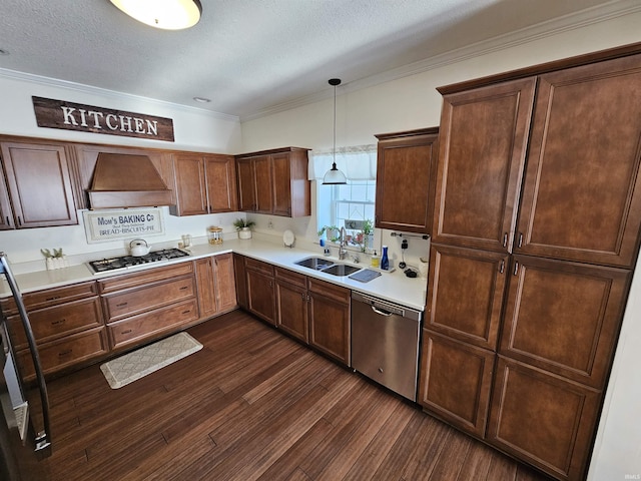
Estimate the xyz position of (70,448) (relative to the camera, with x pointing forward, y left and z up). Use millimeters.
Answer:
(1887, 1716, -1427)

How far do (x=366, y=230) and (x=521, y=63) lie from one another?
5.91 ft

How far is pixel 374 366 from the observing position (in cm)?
238

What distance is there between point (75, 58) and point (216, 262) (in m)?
2.30

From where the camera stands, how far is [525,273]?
5.18 ft

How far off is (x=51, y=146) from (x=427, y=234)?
349 cm

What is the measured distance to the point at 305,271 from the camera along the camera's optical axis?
2.81m

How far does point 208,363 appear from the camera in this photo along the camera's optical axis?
109 inches

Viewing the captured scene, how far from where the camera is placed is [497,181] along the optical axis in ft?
5.25

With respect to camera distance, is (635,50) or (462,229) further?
(462,229)

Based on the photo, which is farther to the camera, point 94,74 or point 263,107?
point 263,107

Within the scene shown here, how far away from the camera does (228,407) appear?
2.24 m

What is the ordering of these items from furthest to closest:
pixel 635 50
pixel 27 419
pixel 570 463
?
pixel 570 463, pixel 635 50, pixel 27 419

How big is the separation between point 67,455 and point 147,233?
2.29 metres

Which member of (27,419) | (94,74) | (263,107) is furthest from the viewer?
(263,107)

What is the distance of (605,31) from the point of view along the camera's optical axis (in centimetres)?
167

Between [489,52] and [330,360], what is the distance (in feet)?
9.75

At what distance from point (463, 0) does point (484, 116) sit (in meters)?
0.66

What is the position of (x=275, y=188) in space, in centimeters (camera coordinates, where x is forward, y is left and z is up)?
(342, 56, 64)

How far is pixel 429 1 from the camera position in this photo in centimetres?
157

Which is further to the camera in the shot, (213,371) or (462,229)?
(213,371)

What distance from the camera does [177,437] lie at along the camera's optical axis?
1.98 meters

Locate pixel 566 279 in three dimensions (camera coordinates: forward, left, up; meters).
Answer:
(1.46, -1.31, -0.21)
